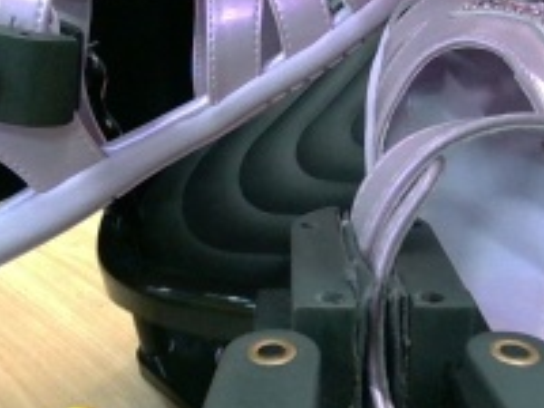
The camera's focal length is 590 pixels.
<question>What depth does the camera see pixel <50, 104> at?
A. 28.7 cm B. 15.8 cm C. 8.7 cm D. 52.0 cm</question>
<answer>B</answer>
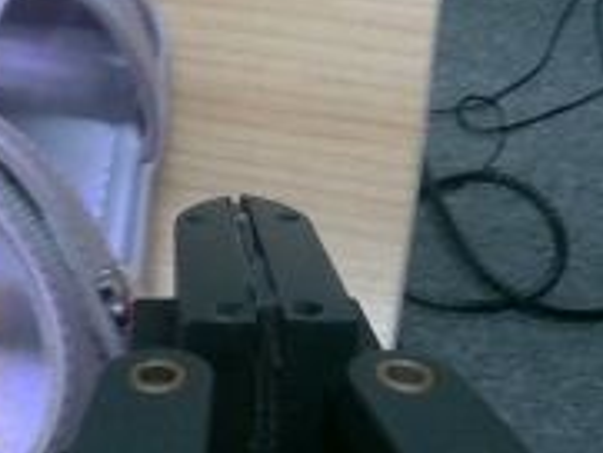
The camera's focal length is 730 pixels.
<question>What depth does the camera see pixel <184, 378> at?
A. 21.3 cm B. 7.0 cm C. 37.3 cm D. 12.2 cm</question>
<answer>B</answer>
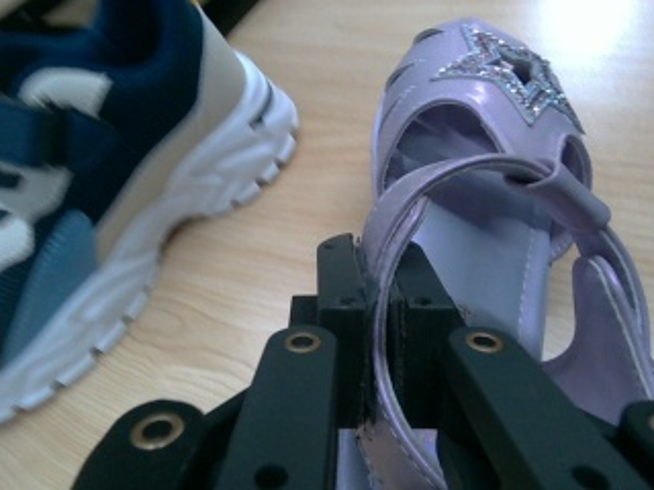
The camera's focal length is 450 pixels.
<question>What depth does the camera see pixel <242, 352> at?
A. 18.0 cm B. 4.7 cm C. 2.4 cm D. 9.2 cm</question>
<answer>A</answer>
